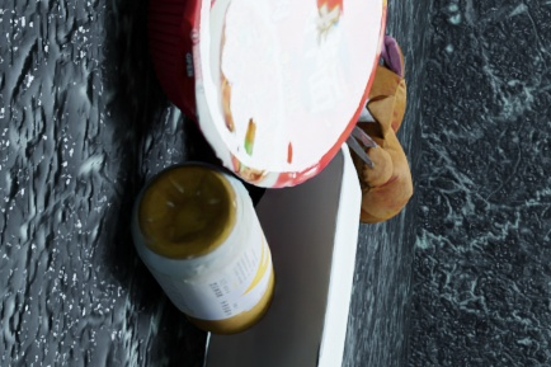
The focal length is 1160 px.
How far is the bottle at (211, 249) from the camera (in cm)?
70.2
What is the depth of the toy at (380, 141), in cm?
120.1
